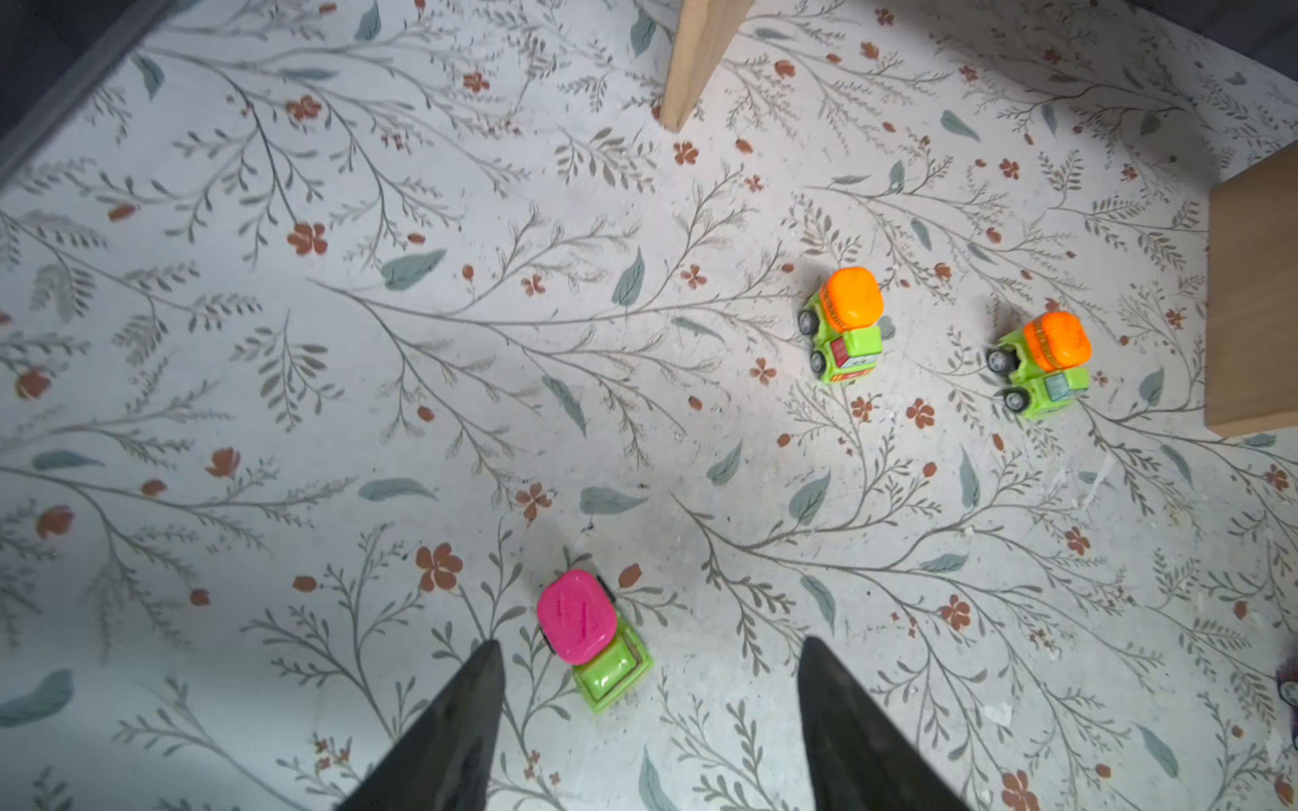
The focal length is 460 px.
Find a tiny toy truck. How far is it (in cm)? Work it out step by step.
Location: (840, 313)
Edges: (830, 276), (857, 377)
Apparent size = sqrt((857 - 830)^2 + (377 - 276)^2) = 105 px
True size ≈ 5.1 cm
Distance = focal length * true size / apparent size = 460 * 5.1 / 105 = 22.3 cm
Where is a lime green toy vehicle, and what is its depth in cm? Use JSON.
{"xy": [1043, 353], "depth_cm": 24.4}
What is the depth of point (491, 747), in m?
0.089
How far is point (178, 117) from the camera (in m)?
0.230
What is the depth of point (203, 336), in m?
0.204
